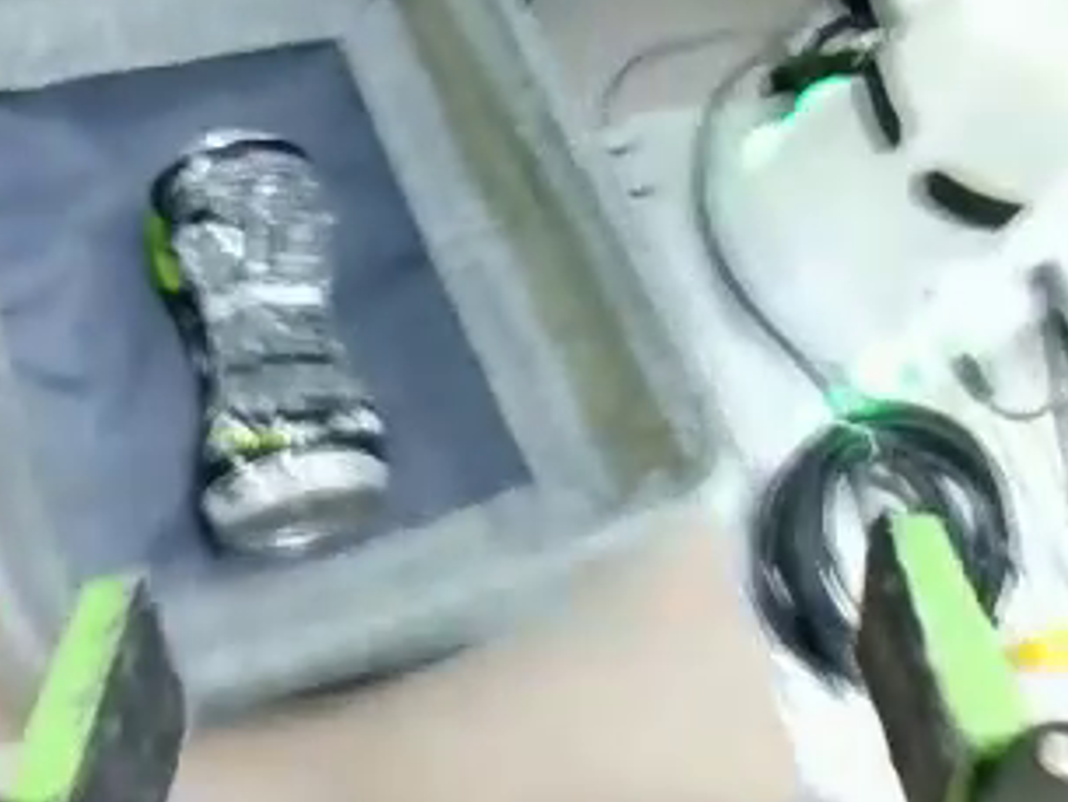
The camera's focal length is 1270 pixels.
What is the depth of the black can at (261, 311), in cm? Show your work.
Actual size ~ 13.8 cm
Endpoints: (228, 134), (306, 551)
Size in pixels = sqrt((306 - 228)**2 + (551 - 134)**2) = 424 px
Depth = focal length * actual size / size in pixels = 1270 * 13.8 / 424 = 41.3 cm
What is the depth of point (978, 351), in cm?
66.8
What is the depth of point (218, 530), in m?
0.381
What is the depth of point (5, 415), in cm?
39.4
